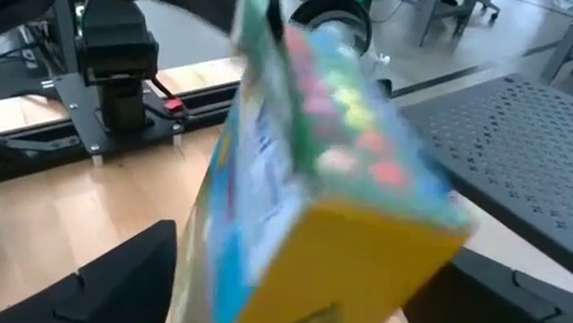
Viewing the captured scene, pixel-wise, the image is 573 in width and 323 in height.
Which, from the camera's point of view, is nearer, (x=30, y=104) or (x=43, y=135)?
(x=43, y=135)

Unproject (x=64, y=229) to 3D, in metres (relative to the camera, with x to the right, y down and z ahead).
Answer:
(-0.228, 0.070, 0.395)

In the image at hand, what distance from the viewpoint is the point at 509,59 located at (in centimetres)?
322.0

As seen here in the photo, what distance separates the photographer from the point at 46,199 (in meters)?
0.42

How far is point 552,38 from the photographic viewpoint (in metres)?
3.68

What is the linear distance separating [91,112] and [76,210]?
0.538 feet

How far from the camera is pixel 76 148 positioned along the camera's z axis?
1.540ft

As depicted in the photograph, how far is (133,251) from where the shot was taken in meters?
0.08

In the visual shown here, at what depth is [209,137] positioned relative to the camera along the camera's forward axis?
0.56 m

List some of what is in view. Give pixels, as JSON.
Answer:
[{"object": "carton", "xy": [319, 184]}]

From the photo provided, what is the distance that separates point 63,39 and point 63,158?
1.43 meters

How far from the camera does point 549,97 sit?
42.7 centimetres

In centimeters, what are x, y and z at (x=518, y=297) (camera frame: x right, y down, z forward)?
(3.8, 2.2, 7.0)

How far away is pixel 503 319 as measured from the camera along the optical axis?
6.9cm

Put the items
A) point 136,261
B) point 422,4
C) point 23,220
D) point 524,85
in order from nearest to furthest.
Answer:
1. point 136,261
2. point 23,220
3. point 524,85
4. point 422,4

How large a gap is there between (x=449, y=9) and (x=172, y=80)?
123.99 inches

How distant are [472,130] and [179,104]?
37.2 cm

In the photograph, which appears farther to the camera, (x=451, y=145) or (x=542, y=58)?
(x=542, y=58)
